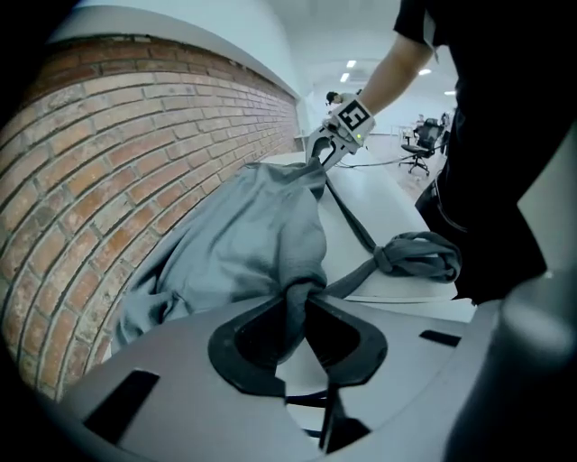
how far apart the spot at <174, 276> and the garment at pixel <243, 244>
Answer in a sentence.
The garment at pixel <243, 244> lies at a distance from the spot at <174, 276> of about 11.7 centimetres.
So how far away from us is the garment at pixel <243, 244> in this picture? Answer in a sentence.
The garment at pixel <243, 244> is at a depth of 20.0 centimetres.
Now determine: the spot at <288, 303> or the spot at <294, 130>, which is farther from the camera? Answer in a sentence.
Of the pair the spot at <288, 303> and the spot at <294, 130>, the one farther out is the spot at <294, 130>.
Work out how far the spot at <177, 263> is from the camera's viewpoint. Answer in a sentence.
The spot at <177, 263> is at a depth of 17.0 centimetres.
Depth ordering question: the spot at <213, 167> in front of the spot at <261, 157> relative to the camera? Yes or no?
yes
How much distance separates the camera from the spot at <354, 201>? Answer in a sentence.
From the viewpoint of this photo, the spot at <354, 201> is 26.0 centimetres away.
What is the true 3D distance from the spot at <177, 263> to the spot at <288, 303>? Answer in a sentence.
A straight line from the spot at <177, 263> to the spot at <288, 303> would be 18.9 centimetres long.
